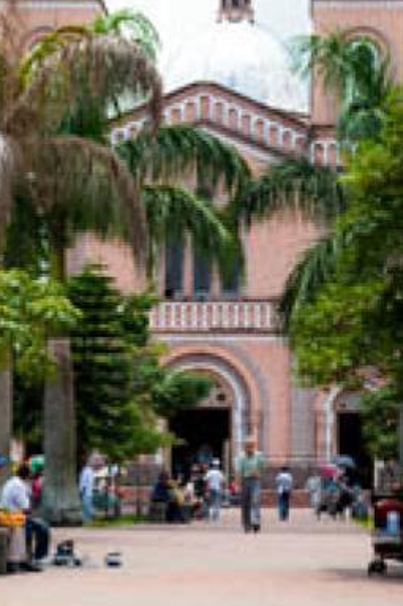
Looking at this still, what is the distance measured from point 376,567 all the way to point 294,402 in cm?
3169

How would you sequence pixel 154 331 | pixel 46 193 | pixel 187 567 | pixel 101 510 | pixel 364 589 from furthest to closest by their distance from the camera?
pixel 154 331, pixel 101 510, pixel 46 193, pixel 187 567, pixel 364 589

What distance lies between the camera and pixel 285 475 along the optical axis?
42345mm

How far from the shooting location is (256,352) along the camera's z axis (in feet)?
177

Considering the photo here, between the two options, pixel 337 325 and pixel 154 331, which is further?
pixel 154 331

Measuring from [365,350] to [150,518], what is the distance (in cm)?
1734

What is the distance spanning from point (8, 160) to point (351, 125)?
22.1 feet

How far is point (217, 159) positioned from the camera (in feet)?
110

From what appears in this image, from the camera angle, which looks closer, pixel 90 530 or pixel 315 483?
pixel 90 530

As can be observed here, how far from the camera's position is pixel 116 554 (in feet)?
78.7

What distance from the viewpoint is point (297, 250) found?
183 ft

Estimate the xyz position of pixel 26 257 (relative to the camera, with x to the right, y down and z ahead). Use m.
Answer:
(-2.74, -0.72, 30.57)

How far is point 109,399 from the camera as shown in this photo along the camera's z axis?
131 feet

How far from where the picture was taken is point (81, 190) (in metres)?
28.7

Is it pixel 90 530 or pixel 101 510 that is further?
pixel 101 510

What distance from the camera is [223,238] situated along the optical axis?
33.8 meters

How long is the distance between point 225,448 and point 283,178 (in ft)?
70.9

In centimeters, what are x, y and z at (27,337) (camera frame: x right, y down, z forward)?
(-217, 43, 2443)

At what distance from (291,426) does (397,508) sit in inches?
1240

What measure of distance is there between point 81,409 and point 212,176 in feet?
26.8

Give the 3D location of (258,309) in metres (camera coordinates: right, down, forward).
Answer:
(1.57, 0.17, 54.20)

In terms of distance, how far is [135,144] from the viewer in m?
33.7

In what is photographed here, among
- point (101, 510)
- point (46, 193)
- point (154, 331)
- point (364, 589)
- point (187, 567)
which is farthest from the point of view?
point (154, 331)
